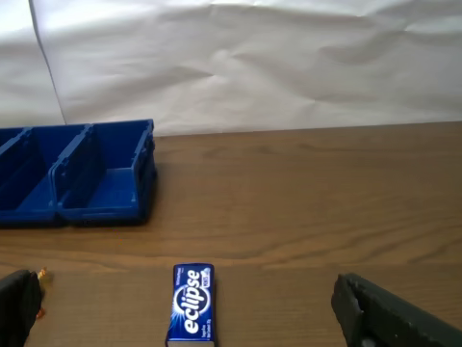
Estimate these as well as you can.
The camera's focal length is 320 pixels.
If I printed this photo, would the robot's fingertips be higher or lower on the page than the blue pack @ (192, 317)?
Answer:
higher
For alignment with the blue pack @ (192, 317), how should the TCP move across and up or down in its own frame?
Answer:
0.001 m right and 0.137 m down
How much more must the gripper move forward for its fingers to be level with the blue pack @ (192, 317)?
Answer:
0.089 m
